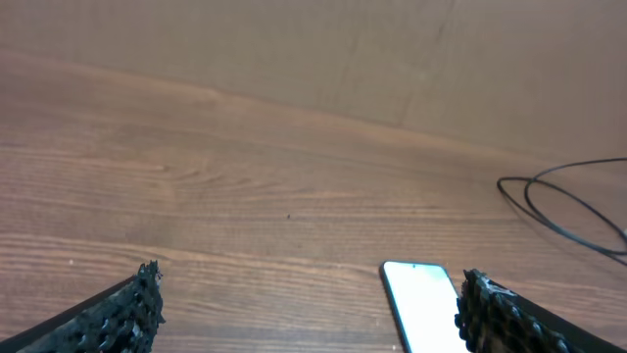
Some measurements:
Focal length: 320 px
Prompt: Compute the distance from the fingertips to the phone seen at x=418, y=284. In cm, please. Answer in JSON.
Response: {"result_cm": 26.0}

